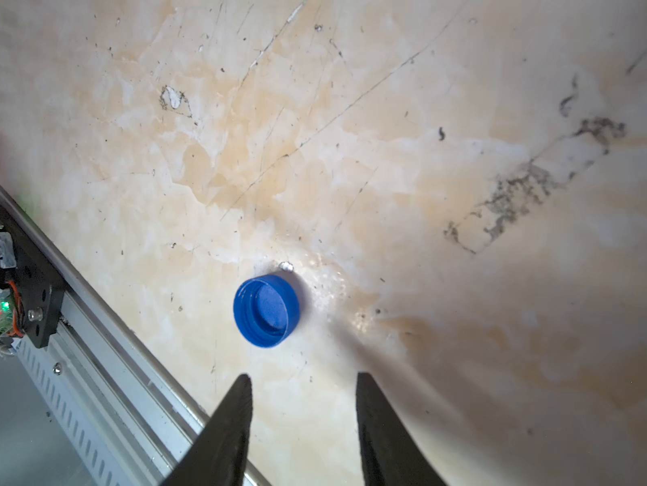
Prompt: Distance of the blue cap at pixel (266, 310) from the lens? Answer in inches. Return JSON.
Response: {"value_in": 5.5}

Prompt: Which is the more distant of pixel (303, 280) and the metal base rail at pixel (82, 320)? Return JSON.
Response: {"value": "metal base rail at pixel (82, 320)"}

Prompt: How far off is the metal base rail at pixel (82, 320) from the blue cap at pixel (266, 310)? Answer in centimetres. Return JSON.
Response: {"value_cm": 19.3}

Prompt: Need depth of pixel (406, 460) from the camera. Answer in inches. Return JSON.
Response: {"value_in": 2.5}

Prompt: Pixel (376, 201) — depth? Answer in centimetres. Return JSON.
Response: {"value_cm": 11.9}

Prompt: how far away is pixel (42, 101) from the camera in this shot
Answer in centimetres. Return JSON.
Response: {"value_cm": 23.2}

